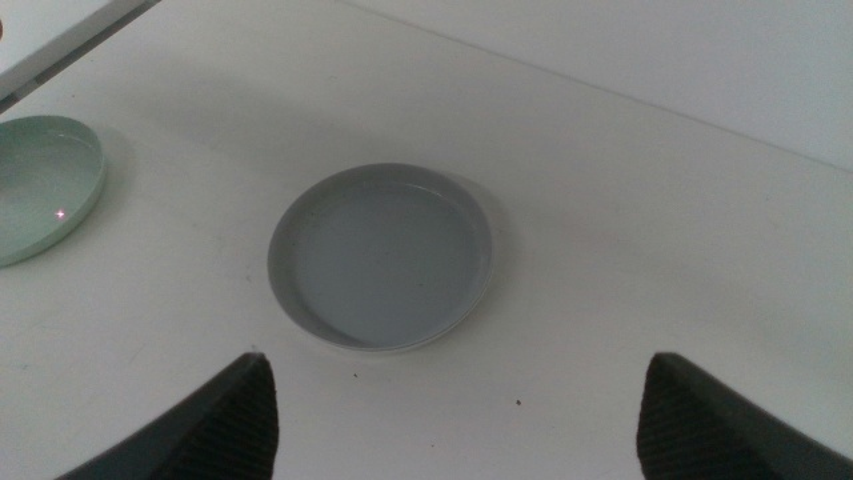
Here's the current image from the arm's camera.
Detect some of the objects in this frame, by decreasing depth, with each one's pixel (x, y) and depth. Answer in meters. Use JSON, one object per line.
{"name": "gray plate", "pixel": [52, 168], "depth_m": 0.599}
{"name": "gray plate", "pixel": [375, 256], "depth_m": 0.509}

